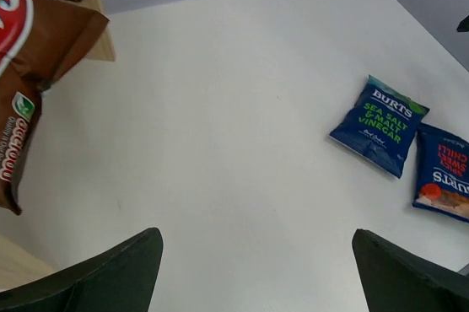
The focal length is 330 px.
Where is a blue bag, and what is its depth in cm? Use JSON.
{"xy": [381, 124], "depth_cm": 56.1}
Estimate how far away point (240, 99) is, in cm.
57.6
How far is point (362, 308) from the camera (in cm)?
44.8
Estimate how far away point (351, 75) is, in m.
0.65
